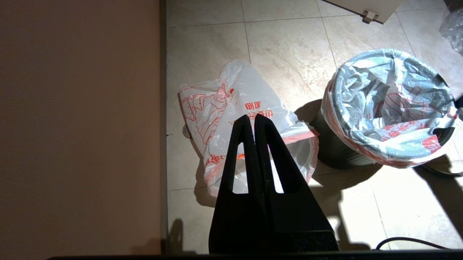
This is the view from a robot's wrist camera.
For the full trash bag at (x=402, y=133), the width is 242 mm.
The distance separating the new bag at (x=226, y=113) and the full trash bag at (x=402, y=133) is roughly 367 mm.
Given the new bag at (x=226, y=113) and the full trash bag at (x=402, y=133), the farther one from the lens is the new bag.
